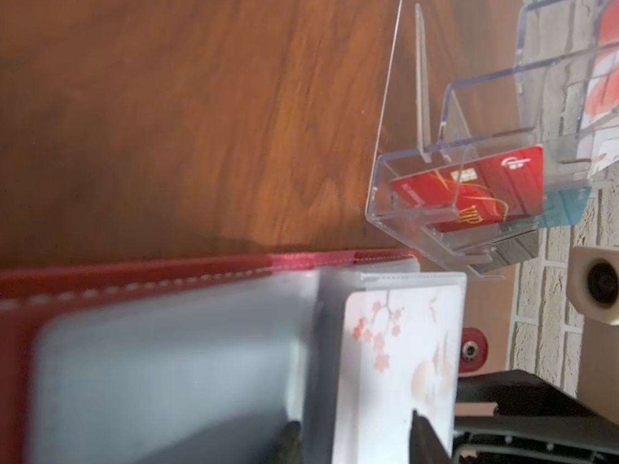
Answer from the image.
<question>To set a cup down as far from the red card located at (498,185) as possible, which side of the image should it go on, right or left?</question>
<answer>left</answer>
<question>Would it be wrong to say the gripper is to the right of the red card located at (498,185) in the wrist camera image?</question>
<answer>yes</answer>
